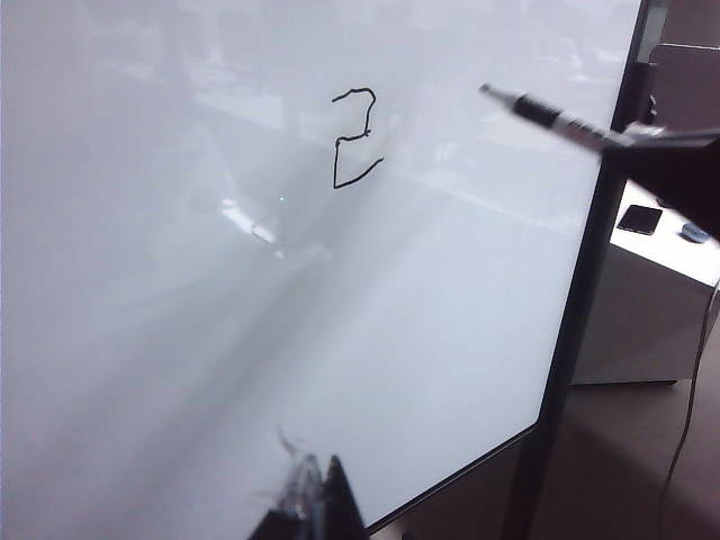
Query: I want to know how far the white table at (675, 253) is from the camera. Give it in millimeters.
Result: Roughly 1113 millimeters from the viewpoint.
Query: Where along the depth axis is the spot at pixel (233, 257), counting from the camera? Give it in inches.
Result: Estimated at 12.8 inches.
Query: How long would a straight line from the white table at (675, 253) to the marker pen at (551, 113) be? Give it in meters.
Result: Roughly 0.981 meters in a straight line.
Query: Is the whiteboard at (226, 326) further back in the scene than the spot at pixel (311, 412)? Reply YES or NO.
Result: NO
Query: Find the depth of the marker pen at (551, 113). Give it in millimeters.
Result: Approximately 306 millimeters.
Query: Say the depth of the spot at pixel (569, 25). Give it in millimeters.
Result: 435 millimeters or so.
